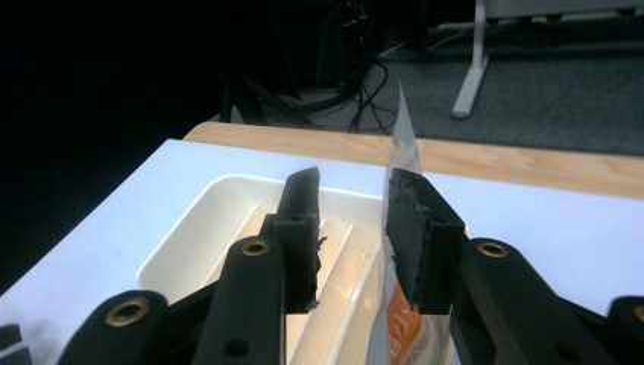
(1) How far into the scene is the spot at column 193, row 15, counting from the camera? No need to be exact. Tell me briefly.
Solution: It's about 129 cm away.
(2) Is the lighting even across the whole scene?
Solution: No, the left background is very dark
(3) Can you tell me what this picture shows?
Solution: Black gripper jaws are positioned around an upright, thin package with orange printing, beside a cream ribbed tray on a white-topped table with a light wood edge.
